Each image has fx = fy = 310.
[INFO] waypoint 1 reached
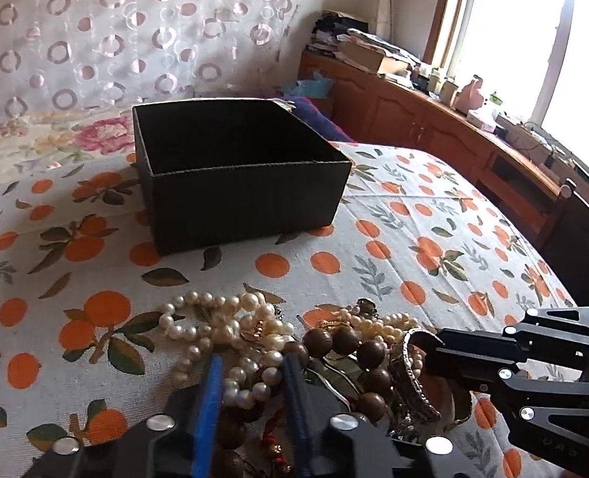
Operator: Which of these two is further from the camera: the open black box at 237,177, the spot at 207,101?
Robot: spot at 207,101
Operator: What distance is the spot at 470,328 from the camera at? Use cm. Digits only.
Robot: 19.7
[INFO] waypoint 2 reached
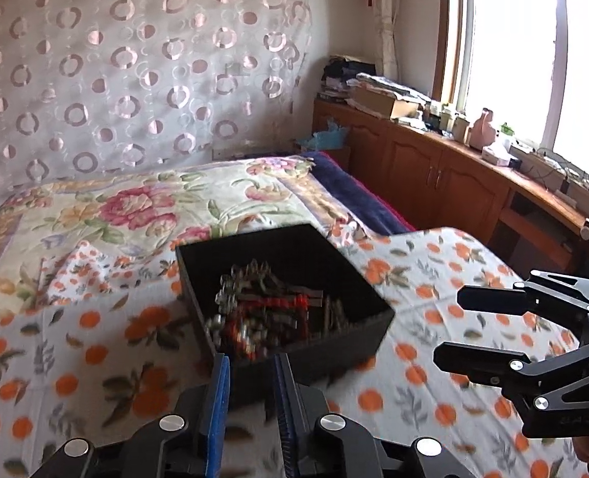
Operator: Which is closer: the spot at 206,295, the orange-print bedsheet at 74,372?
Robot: orange-print bedsheet at 74,372
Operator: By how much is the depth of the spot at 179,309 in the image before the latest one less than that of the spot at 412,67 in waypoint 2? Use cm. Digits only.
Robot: 166.8
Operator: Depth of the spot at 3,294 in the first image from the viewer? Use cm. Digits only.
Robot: 12.7
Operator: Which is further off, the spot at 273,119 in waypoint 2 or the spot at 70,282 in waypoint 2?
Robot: spot at 273,119 in waypoint 2
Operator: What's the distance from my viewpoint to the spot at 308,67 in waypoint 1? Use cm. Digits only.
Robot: 201.8
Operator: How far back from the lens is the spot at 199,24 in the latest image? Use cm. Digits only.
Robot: 153.9
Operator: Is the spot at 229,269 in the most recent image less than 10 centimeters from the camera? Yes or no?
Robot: no
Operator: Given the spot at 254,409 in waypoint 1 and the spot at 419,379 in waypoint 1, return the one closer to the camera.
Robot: spot at 254,409 in waypoint 1
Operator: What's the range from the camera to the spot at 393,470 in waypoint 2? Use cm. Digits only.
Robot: 6.0
